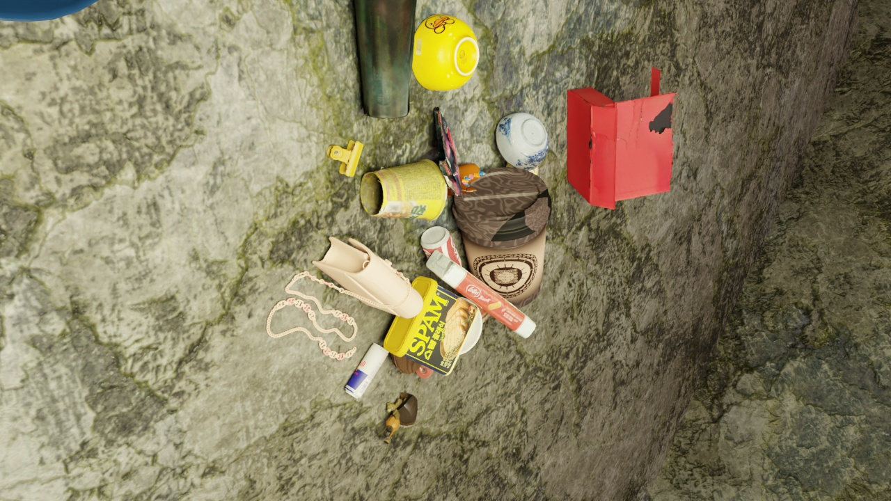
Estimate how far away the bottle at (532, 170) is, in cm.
122.8
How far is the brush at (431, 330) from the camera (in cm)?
119.6
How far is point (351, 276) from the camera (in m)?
0.91
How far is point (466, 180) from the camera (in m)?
1.05
